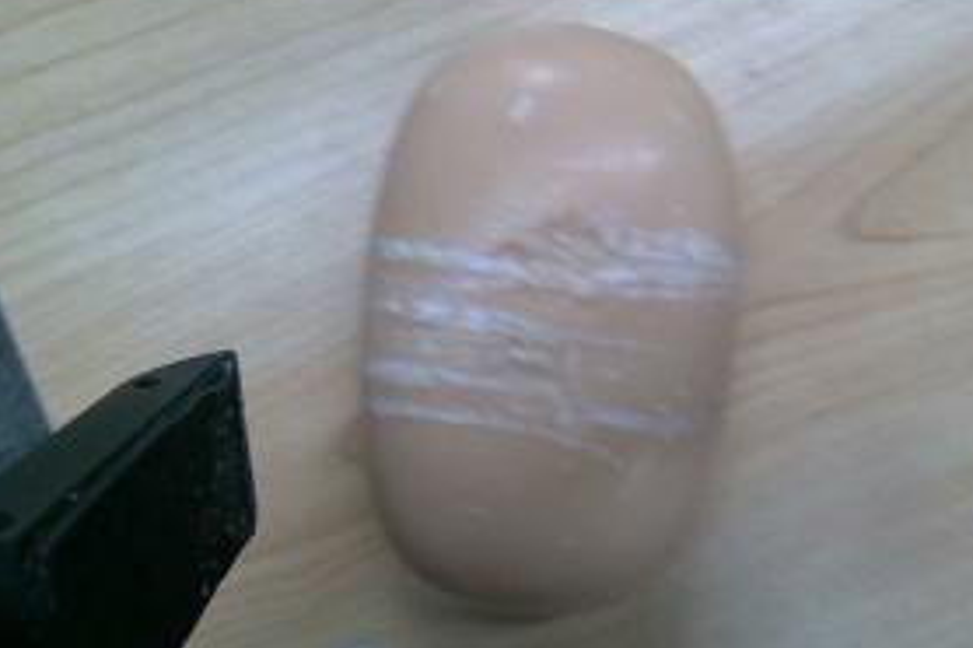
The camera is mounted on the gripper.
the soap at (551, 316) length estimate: 88 mm.
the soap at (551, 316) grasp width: 55 mm.
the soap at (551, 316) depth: 107 mm.
